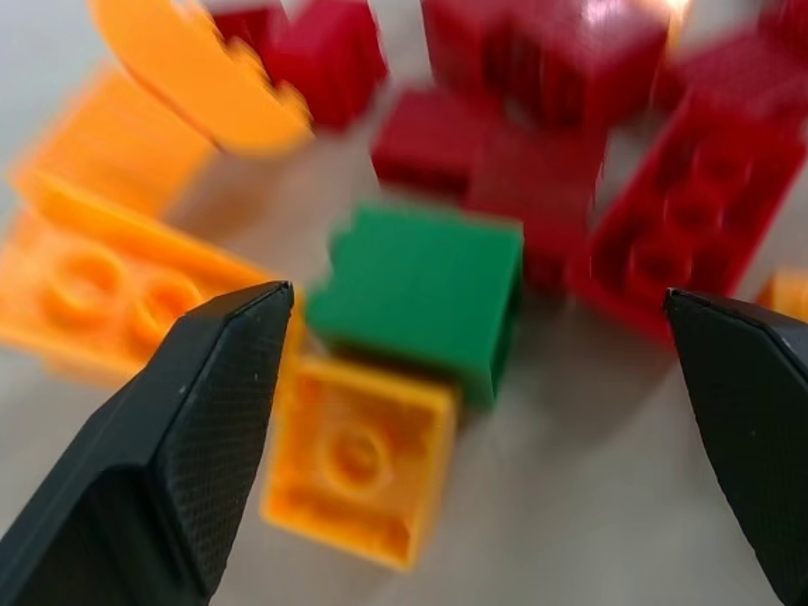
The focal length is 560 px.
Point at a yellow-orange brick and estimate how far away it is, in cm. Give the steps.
Location: (359, 472)
Endpoints: (333, 545), (378, 370)
Span in the image = √((378 − 333)² + (545 − 370)²) = 181 px
Actual span ≈ 3.3 cm
Depth = focal length × actual span / span in the image = 560 × 3.3 / 181 = 10.2 cm
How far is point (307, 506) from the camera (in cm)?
10.7
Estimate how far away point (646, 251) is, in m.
0.12
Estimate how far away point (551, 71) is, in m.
0.15
